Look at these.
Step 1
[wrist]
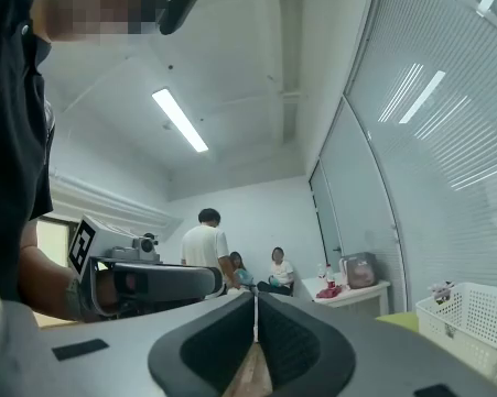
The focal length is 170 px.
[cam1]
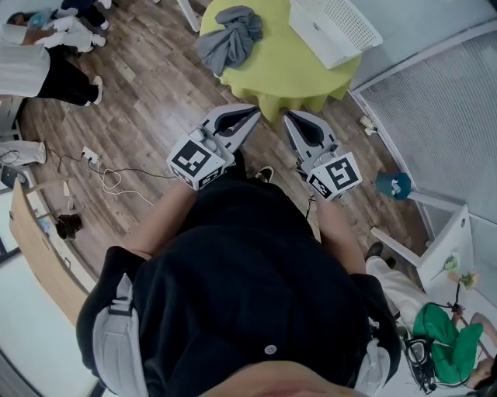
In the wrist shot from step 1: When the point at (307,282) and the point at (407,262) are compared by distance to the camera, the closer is the point at (407,262).
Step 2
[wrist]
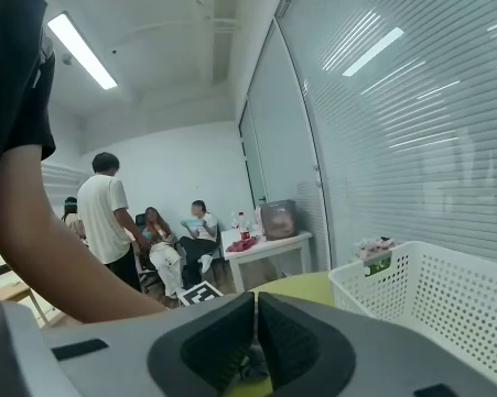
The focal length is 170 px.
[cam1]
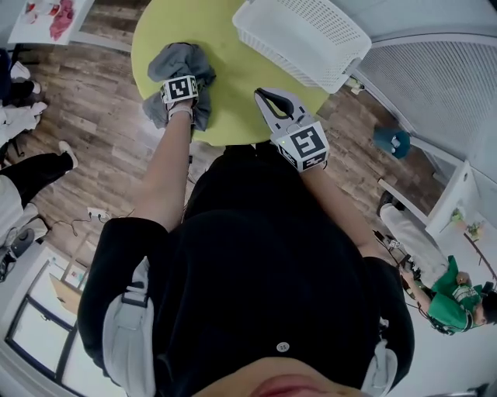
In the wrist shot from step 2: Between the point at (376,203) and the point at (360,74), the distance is 0.51 m.
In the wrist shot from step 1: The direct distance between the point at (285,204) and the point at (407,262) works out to 2.44 m.
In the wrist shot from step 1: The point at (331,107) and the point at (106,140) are 3.21 m apart.
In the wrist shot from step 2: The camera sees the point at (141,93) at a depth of 2.63 m.
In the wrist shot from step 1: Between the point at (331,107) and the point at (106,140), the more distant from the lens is the point at (106,140).
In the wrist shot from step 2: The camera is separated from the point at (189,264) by 2.05 m.
